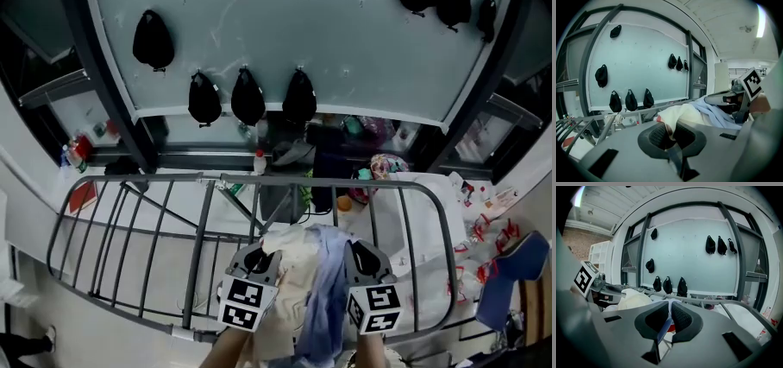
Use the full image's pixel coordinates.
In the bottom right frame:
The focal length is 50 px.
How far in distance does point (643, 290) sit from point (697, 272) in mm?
659

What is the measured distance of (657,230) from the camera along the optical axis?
0.87m

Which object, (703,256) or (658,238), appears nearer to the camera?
(703,256)

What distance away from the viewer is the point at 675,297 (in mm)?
305

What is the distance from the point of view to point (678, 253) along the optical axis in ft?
2.46

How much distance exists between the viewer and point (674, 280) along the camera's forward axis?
0.79 m

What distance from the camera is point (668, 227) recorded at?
792mm

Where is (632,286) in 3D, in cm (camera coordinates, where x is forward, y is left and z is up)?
(142.9, 114.8, -33.6)

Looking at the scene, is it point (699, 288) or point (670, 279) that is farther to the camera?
point (670, 279)

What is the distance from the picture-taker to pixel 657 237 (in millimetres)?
885

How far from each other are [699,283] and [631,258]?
169.7 centimetres

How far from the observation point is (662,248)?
845 mm

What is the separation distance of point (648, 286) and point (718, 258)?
4.019ft

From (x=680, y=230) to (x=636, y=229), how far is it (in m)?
1.53

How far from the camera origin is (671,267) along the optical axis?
798 millimetres

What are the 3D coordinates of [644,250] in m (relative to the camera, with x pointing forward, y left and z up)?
(1.001, 0.533, 0.508)
